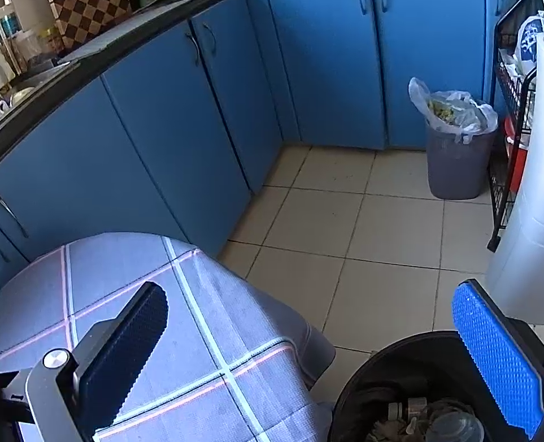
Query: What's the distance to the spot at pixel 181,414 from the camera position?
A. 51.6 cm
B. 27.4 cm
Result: B.
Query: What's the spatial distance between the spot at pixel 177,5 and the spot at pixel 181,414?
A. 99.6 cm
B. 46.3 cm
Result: A.
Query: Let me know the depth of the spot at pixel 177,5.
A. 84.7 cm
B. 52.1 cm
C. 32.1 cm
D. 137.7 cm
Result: A.
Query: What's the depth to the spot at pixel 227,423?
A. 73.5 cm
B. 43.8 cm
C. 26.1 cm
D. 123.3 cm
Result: C.
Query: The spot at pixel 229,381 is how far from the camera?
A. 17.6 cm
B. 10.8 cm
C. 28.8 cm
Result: C.
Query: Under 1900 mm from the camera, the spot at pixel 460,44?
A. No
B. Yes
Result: B.
